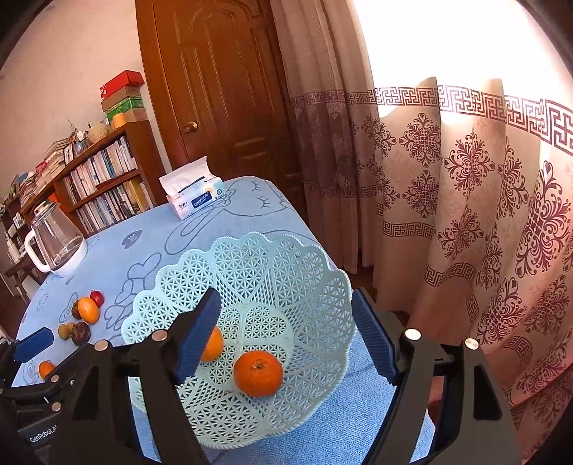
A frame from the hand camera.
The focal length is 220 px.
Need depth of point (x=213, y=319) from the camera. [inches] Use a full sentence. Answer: Point (x=213, y=319) is at a depth of 4.0 inches.
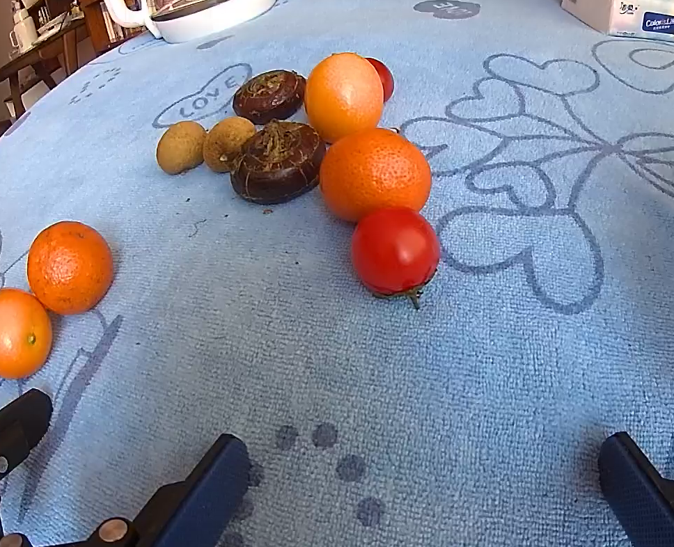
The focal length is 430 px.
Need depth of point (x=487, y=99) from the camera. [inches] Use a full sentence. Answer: Point (x=487, y=99) is at a depth of 8.3 inches.
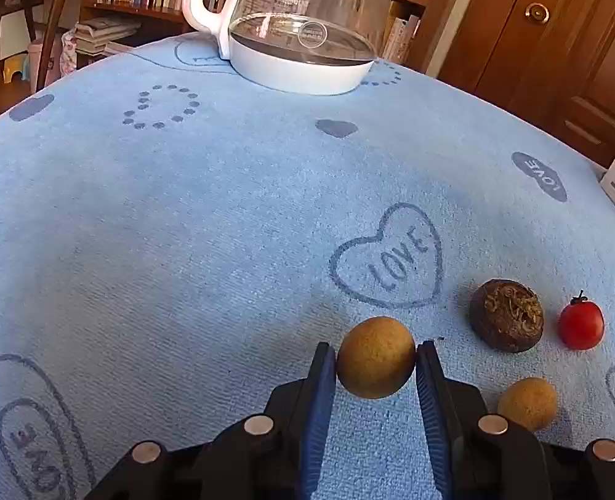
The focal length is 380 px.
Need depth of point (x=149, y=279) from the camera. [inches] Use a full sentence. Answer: Point (x=149, y=279) is at a depth of 6.0 inches.
